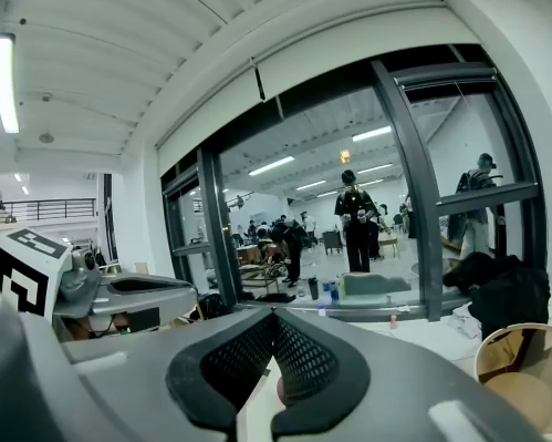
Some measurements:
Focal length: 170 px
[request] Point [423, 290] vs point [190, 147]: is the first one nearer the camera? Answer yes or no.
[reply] Yes
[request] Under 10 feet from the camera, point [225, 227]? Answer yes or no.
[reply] Yes
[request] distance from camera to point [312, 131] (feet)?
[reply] Around 10.3 feet
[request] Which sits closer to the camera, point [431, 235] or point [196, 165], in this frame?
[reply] Point [431, 235]
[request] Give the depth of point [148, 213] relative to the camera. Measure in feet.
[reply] Around 5.9 feet
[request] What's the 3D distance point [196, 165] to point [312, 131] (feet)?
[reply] Around 8.2 feet
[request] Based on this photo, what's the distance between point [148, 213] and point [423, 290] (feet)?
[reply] Around 9.2 feet
